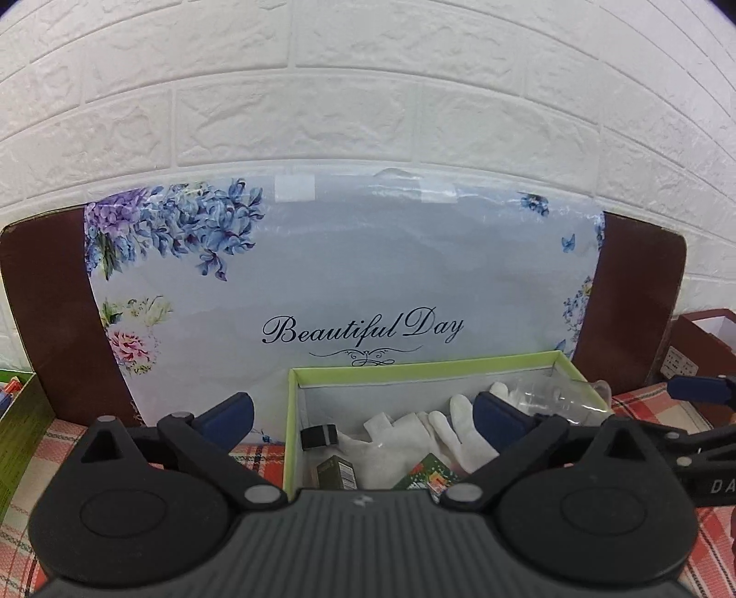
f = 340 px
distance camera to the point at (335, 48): 20.8 cm
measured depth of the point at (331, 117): 23.4 cm
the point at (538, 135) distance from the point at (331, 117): 18.8 cm
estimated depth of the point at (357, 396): 31.6 cm
